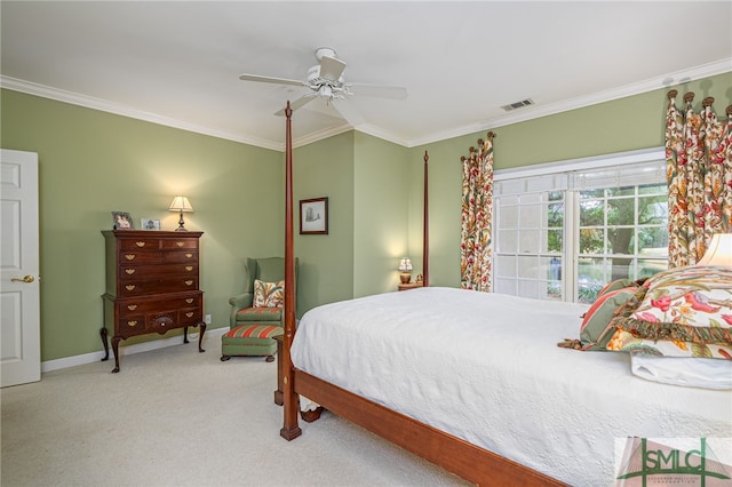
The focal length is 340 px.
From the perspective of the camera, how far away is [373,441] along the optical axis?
2.22 m

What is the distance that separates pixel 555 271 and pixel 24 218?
17.6 feet

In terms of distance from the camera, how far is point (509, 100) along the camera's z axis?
356 centimetres

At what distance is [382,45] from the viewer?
2578mm

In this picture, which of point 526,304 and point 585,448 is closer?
point 585,448

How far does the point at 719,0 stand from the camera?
211 cm

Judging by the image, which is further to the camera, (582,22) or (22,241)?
(22,241)

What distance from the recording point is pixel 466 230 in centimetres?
434

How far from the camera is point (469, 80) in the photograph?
10.3 feet

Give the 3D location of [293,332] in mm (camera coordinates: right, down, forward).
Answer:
(-492, 600, 2289)

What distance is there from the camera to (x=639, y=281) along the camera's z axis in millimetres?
1826

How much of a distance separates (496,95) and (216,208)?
3724mm

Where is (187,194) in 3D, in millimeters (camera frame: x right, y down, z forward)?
(-2301, -625, 4348)

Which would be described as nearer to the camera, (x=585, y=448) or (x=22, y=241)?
(x=585, y=448)

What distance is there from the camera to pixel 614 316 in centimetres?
143

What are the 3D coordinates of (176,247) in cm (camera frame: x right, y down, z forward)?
(-213, 4, 380)

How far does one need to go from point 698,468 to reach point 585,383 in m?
0.34

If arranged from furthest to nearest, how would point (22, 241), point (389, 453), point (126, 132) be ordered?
1. point (126, 132)
2. point (22, 241)
3. point (389, 453)

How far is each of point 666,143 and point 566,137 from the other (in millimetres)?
834

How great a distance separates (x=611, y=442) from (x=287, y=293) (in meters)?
1.73

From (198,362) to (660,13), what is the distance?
4.88 metres

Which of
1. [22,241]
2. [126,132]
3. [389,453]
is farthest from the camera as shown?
[126,132]

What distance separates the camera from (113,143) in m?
3.77
